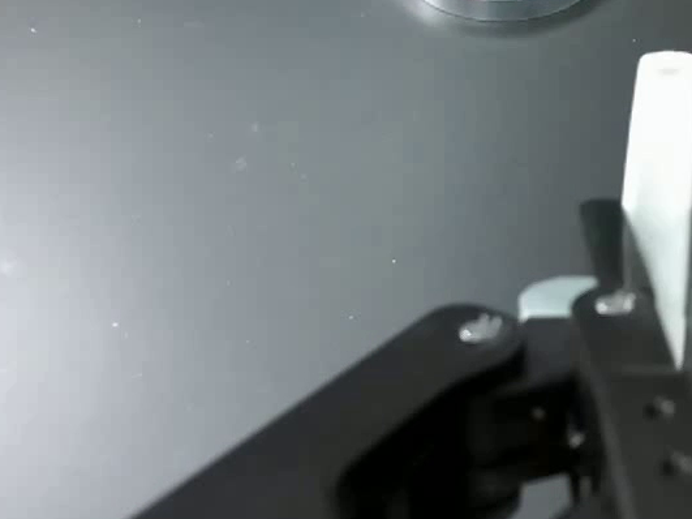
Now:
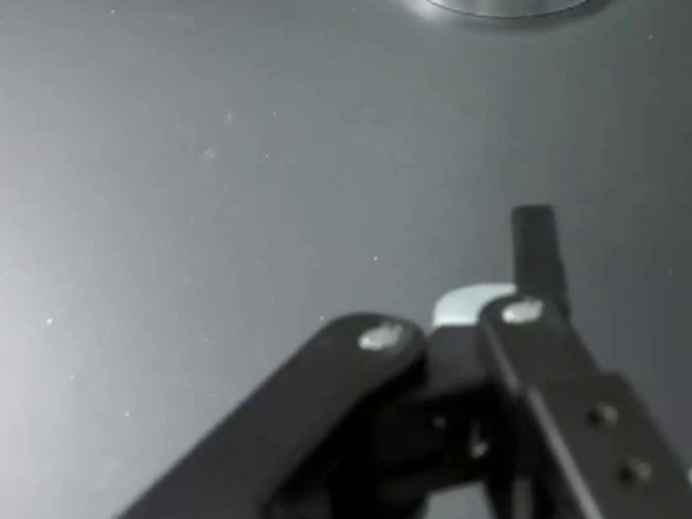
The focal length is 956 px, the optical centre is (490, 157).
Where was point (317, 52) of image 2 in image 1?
[329, 60]
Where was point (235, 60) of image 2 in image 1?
[255, 69]
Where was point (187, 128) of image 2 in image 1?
[216, 138]
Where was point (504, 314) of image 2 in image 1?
on the gripper
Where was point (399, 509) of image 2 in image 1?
on the gripper
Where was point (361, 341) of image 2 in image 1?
on the gripper
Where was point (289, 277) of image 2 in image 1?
[318, 280]
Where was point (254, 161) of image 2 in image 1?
[280, 169]
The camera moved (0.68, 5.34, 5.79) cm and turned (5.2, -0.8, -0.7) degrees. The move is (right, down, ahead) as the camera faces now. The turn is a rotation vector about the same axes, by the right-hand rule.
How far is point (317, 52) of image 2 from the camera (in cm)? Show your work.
Same point in image 1: (329, 60)
Lens distortion: small
Corrected for the turn = (329, 60) rotated by (-5.2, 0.8, 0.7) degrees = (344, 145)
Shift in y = 145 - 52 = 93 px
Pixels from centre = 145 - 157 = -12 px
Depth = (focal length * move down - pixels from centre * move ahead) / shift = (956 * 5.34 - (-12) * 5.79) / 93 = (5105.04 - (-69.48)) / 93 = 5174.52 / 93 = 55.6 cm
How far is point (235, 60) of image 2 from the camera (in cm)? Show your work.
Same point in image 1: (255, 69)
Lens distortion: small
Corrected for the turn = (255, 69) rotated by (-5.2, 0.8, 0.7) degrees = (271, 153)
Shift in y = 153 - 60 = 93 px
Pixels from centre = 153 - 157 = -4 px
Depth = (focal length * move down - pixels from centre * move ahead) / shift = (956 * 5.34 - (-4) * 5.79) / 93 = (5105.04 - (-23.16)) / 93 = 5128.2 / 93 = 55.1 cm
